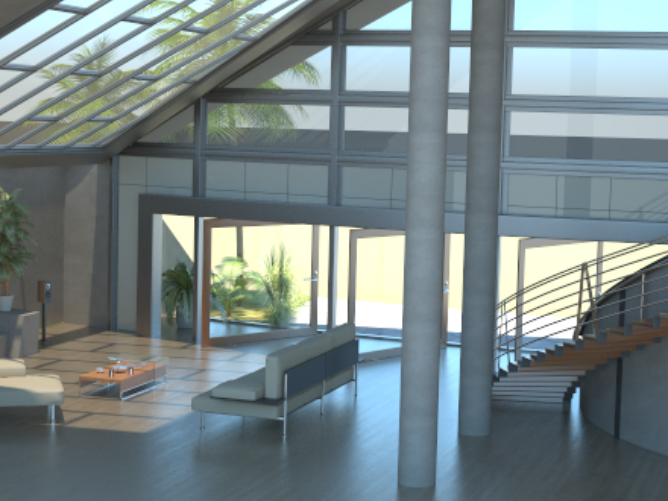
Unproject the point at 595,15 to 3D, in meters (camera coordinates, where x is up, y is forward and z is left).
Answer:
(3.25, 18.43, -3.63)

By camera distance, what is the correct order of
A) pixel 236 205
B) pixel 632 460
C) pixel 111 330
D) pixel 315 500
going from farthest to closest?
pixel 111 330 → pixel 236 205 → pixel 632 460 → pixel 315 500

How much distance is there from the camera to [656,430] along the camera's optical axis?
14699mm

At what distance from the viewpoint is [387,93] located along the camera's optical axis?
1960cm

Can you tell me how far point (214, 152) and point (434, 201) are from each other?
8585 mm

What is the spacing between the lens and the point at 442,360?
66.0ft

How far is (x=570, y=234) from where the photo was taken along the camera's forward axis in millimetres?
18524

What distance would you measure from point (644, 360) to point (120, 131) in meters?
9.44

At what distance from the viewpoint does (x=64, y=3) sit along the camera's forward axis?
1426cm

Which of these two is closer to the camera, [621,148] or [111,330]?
[621,148]

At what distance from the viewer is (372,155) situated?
19771 mm

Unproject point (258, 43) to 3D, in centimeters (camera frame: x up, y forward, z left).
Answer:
(294, 1914, 106)

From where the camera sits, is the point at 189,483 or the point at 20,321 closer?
the point at 189,483

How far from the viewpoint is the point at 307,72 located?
20148 millimetres

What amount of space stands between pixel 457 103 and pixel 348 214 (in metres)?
2.28

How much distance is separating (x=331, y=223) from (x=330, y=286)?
99cm

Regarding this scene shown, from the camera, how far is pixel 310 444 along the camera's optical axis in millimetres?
14831

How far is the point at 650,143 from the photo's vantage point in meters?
18.4

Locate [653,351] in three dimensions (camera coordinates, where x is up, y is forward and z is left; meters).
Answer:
(-1.11, 14.71, -3.52)

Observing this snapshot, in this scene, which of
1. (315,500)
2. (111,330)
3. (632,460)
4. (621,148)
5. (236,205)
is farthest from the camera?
(111,330)

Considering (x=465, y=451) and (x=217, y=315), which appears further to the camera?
(x=217, y=315)

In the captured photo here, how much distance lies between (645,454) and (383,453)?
289 cm

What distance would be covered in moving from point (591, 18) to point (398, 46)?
9.28ft
